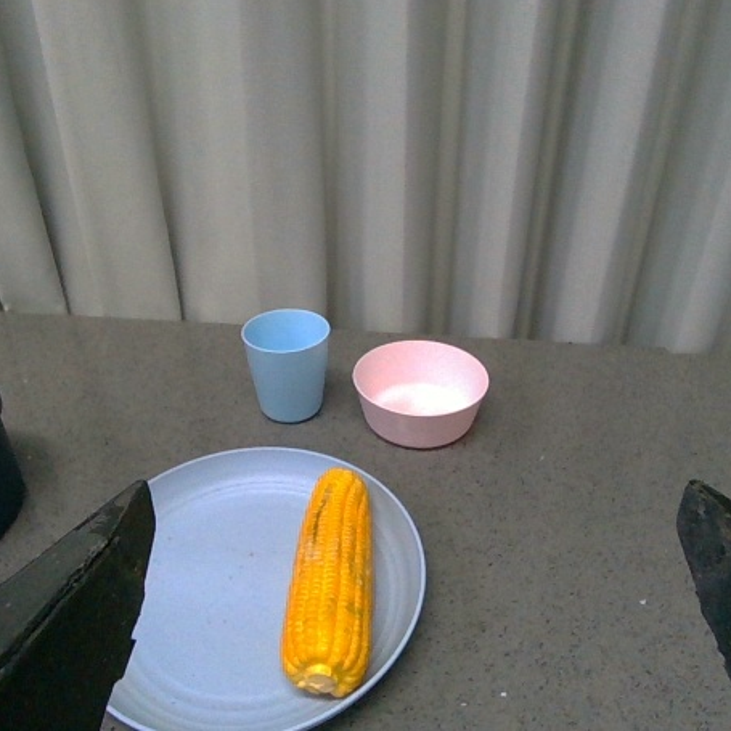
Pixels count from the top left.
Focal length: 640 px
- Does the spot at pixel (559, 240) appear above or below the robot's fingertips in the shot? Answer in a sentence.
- In the shot, the spot at pixel (559, 240) is above the robot's fingertips.
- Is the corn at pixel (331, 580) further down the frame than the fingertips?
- Yes.
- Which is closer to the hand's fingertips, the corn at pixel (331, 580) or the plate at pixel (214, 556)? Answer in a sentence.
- It's the corn.
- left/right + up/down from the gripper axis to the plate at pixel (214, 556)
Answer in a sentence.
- Move the gripper 4.0 inches to the left and 10.6 inches down.
